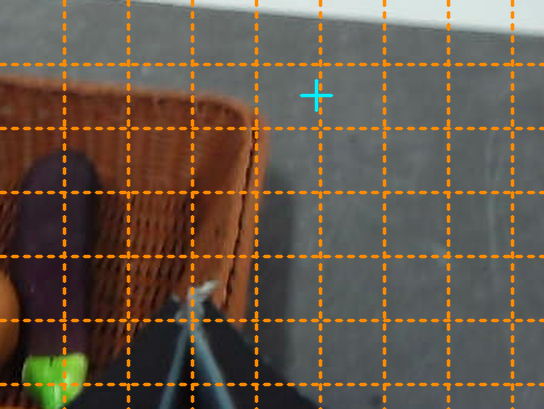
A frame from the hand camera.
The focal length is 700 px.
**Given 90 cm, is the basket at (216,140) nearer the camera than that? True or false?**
True.

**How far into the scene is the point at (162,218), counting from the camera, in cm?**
Estimated at 38.5 cm.

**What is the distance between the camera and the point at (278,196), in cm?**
About 43.5 cm from the camera.

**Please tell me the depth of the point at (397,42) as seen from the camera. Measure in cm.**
It's 68.0 cm away.

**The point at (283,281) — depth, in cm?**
36.9 cm.

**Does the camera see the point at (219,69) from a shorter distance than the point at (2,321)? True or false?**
False.

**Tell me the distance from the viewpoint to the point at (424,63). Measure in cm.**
It's about 64.1 cm away.

